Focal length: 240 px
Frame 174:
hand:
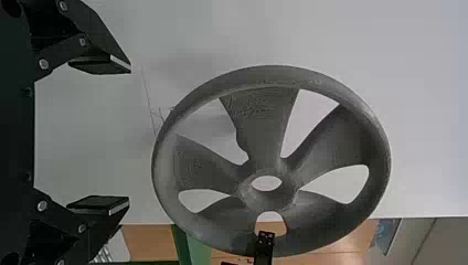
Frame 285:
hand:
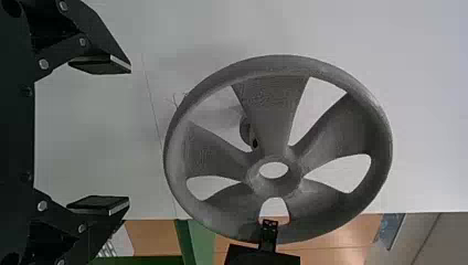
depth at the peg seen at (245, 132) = 37.5 cm
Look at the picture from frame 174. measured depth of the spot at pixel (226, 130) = 47.7 cm
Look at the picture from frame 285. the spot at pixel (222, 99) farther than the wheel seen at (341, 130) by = 13.9 cm
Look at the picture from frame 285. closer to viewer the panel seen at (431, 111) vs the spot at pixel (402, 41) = The spot at pixel (402, 41)
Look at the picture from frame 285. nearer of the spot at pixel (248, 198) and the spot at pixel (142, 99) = The spot at pixel (248, 198)
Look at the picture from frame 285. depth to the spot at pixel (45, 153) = 50.0 cm
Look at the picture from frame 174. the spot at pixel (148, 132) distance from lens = 47.5 cm
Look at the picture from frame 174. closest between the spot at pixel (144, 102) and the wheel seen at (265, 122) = The wheel seen at (265, 122)
